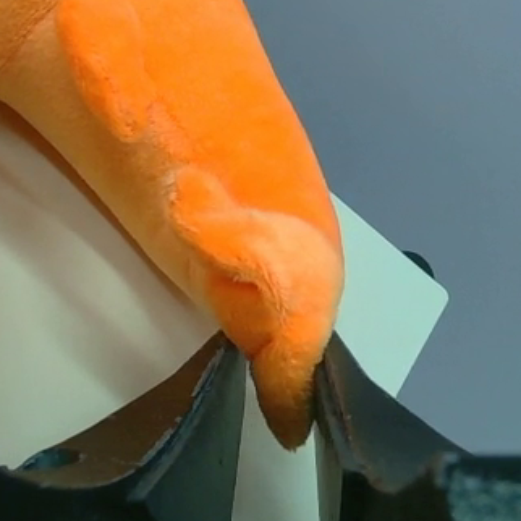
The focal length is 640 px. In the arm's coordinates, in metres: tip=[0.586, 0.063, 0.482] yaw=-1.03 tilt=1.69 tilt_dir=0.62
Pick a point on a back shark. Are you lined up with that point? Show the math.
Back shark: at (160, 65)
Going straight down, the gripper lands at: (281, 337)
Gap right in the picture ≈ -0.050 m
Gap up in the picture ≈ 0.029 m
Picture right, in the arm's axes = (cos(yaw), sin(yaw)) = (cos(-1.03), sin(-1.03)) = (0.515, -0.857)
Picture up, in the arm's axes = (-sin(yaw), cos(yaw)) = (0.857, 0.515)
Move = gap right · picture right + gap up · picture up = -0.050 · (0.515, -0.857) + 0.029 · (0.857, 0.515) = (-0.001, 0.058) m
Target = tip + move = (0.586, 0.063) + (-0.001, 0.058) = (0.585, 0.121) m
Distance to move = √((-0.001)² + 0.058²) = 0.058 m
Lined up (within 0.02 m)? 0.058 ≥ 0.02, so no
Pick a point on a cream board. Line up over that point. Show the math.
Cream board: at (31, 340)
Going straight down, the gripper lands at: (281, 337)
Gap right in the picture ≈ -0.049 m
Gap up in the picture ≈ -0.003 m
Picture right, in the arm's axes = (cos(yaw), sin(yaw)) = (cos(-1.03), sin(-1.03)) = (0.515, -0.857)
Picture up, in the arm's axes = (-sin(yaw), cos(yaw)) = (0.857, 0.515)
Move = gap right · picture right + gap up · picture up = -0.049 · (0.515, -0.857) + (-0.003) · (0.857, 0.515) = (-0.028, 0.040) m
Target = tip + move = (0.586, 0.063) + (-0.028, 0.040) = (0.558, 0.103) m
Distance to move = √((-0.028)² + 0.040²) = 0.049 m
Lined up to begin with (within 0.02 m)? 0.049 ≥ 0.02, so no
